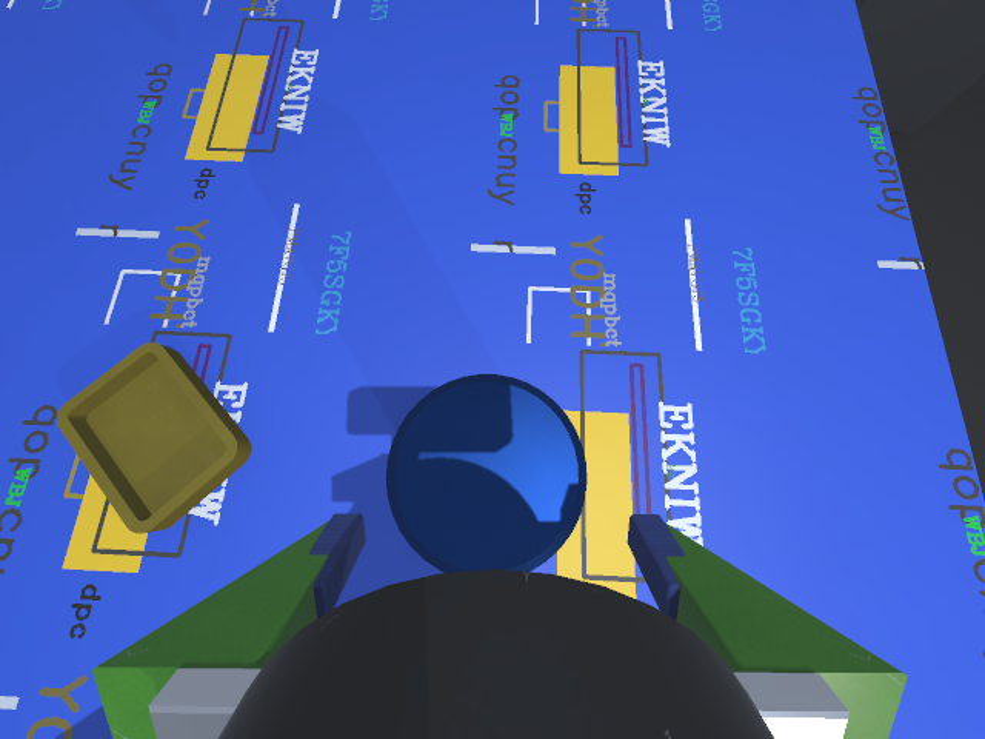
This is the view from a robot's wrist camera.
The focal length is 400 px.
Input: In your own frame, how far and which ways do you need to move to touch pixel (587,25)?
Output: Right: 7.8 centimetres, up: 26.8 centimetres, forward: 32.3 centimetres
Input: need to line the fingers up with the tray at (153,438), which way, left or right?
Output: Left
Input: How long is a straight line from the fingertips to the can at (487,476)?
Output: 4.3 centimetres
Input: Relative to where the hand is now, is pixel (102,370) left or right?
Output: Left
